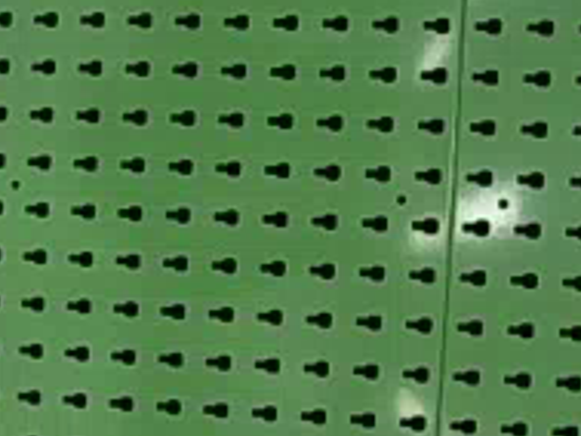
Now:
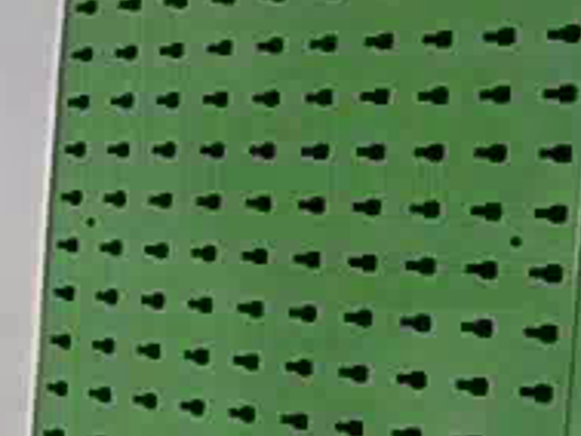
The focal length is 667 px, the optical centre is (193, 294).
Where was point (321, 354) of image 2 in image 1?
[241, 302]
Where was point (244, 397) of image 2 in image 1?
[172, 344]
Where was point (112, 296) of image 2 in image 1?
[39, 257]
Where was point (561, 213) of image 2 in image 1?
[435, 175]
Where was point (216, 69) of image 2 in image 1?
[136, 40]
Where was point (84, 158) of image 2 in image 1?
[4, 121]
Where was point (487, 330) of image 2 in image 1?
[379, 274]
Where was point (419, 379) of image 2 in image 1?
[325, 319]
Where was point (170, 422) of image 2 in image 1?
[103, 372]
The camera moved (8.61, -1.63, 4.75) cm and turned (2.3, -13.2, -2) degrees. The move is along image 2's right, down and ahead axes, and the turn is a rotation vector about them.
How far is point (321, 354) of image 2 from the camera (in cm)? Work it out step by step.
Same point in image 1: (241, 302)
Lens distortion: small
Without the rotation = (241, 302) rotated by (-2.3, 13.2, 2) degrees = (400, 334)
Disparity in x = 400 - 321 = 79 px
Pixels from centre = 400 - 193 = 207 px
Depth = (focal length × move right - pixels from centre × move ahead) / disparity = (667 × 8.61 - 207 × 4.75) / 79 = (5742.87 - 983.25) / 79 = 4759.62 / 79 = 60.2 cm
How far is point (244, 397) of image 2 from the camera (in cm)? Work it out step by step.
Same point in image 1: (172, 344)
Lens distortion: small
Without the rotation = (172, 344) rotated by (-2.3, 13.2, 2) degrees = (325, 374)
Disparity in x = 325 - 244 = 81 px
Pixels from centre = 325 - 193 = 132 px
Depth = (focal length × move right - pixels from centre × move ahead) / disparity = (667 × 8.61 - 132 × 4.75) / 81 = (5742.87 - 627) / 81 = 5115.87 / 81 = 63.2 cm
